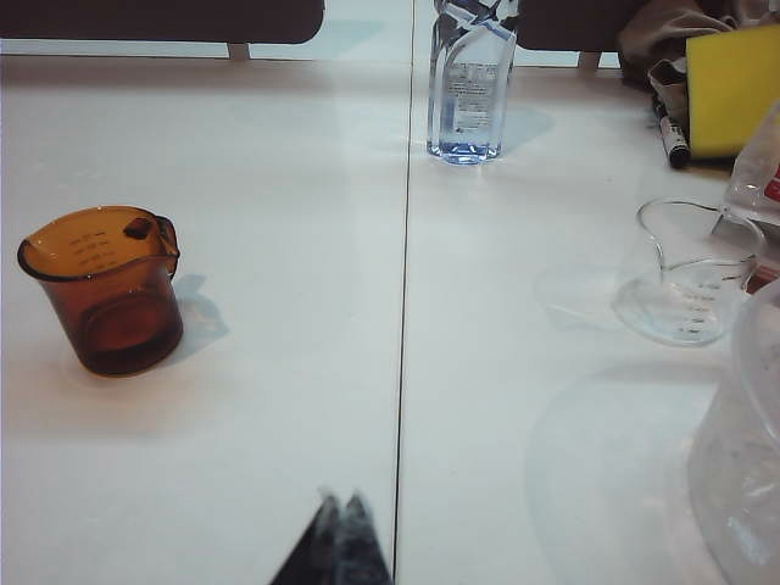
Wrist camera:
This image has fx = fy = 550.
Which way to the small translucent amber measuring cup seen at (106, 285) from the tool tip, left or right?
Left, no doubt.
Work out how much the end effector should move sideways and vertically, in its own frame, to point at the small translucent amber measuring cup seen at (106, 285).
You'd move 11.5 cm left and 3.8 cm down.
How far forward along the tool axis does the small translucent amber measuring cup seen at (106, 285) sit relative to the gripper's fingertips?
Roughly 13.5 cm ahead of the tips.
